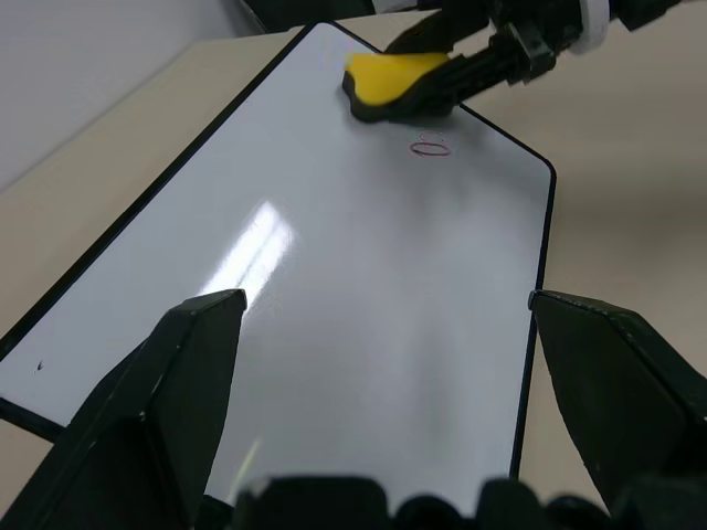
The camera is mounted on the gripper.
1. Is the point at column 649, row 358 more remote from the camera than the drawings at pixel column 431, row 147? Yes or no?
no
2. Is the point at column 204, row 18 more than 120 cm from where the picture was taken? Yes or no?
no
